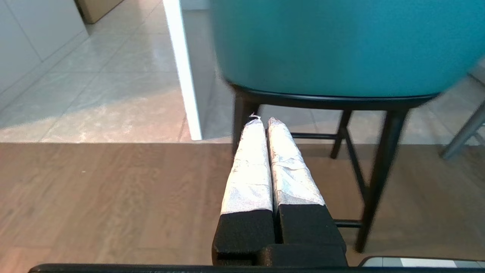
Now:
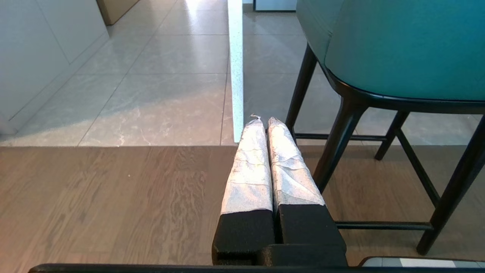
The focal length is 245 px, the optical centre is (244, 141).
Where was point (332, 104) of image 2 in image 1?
hidden
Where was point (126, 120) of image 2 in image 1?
[90, 117]
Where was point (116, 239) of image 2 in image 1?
[60, 233]
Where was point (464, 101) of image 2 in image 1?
[336, 96]
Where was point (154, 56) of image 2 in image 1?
[129, 54]
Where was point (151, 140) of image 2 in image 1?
[111, 137]
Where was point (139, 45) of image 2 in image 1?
[116, 44]
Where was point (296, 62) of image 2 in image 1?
hidden
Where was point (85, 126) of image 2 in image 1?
[49, 122]
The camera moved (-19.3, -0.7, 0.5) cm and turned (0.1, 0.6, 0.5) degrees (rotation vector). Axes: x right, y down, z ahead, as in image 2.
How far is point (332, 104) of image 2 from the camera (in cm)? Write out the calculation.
Match in image 1: hidden, so can't triangulate
Depth ≈ 124.1 cm
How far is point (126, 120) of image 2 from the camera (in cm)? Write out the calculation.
Match in image 1: (90, 117)
Lens distortion: small
Corrected for the turn = (90, 117) rotated by (-0.1, -0.6, -0.5) degrees = (86, 119)
Disparity in x = 86 - 126 = -40 px
Pixels from centre = 86 - 244 = -158 px
Depth = (focal length × move right - pixels from centre × move ahead) / disparity = (245 × (-19.3) - (-158) × 0.5) / (-40) = (-4728.5 - (-79)) / (-40) = -4649.5 / (-40) = 116.2 cm
